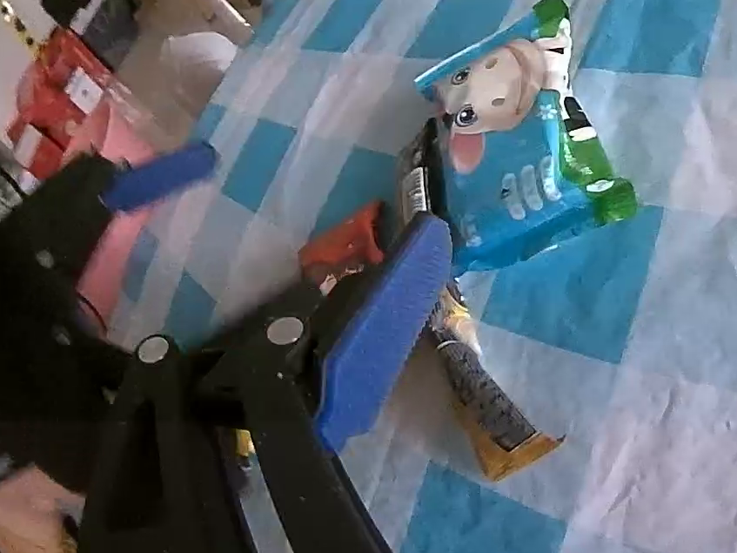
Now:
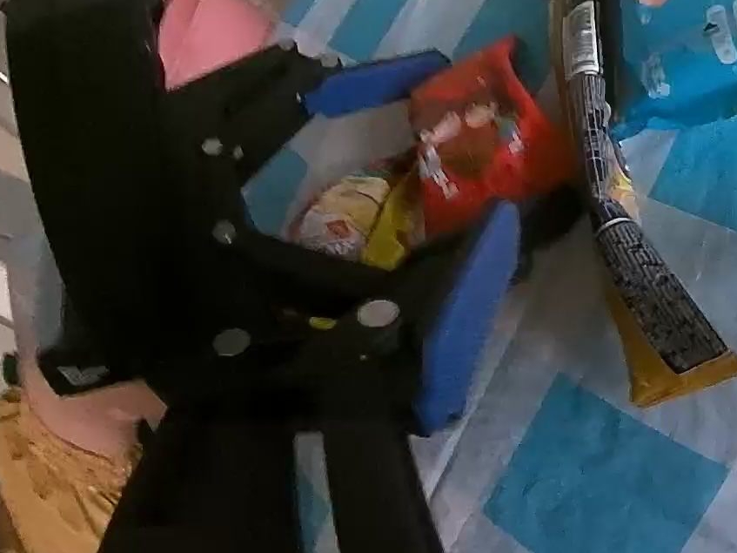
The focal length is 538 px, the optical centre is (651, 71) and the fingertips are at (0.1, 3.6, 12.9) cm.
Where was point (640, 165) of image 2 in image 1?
[472, 296]
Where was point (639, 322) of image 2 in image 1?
[474, 416]
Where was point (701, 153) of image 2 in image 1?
[517, 285]
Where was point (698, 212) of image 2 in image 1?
[517, 330]
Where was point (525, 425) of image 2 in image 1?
[413, 502]
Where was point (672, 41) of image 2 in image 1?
[478, 203]
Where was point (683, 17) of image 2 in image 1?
[486, 183]
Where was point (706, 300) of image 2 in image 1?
[523, 396]
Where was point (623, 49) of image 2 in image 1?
[447, 207]
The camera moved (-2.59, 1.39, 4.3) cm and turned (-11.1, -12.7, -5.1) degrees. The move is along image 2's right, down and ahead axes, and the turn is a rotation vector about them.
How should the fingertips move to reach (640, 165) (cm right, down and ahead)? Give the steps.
Match in image 1: (472, 296)
Lens distortion: too large to triangulate
Depth ≈ 15.6 cm
Right of the camera = (x − centre x) × depth ÷ focal length = (640 − 651) × 15.6 ÷ 538 = -0.3 cm
Down from the camera = (y − centre y) × depth ÷ focal length = (165 − 71) × 15.6 ÷ 538 = 2.7 cm
From the fingertips = (right, down, depth) − fingertips = (-0.3, 2.7, 15.6) − (0.1, 3.6, 12.9) = (-0.4, -0.9, 2.7) cm
If I closed now, would that point be between the fingertips? no
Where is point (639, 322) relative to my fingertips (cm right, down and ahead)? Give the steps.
Match in image 1: (474, 416)
Lens distortion: too large to triangulate
Depth ≈ 11.0 cm
Right of the camera ≈ -0.3 cm
Down from the camera ≈ 5.6 cm
From the fingertips = (right, down, depth) − fingertips = (-0.3, 5.6, 11.0) − (0.1, 3.6, 12.9) = (-0.4, 2.0, -1.9) cm
If I closed now, would that point be between the fingertips? maybe
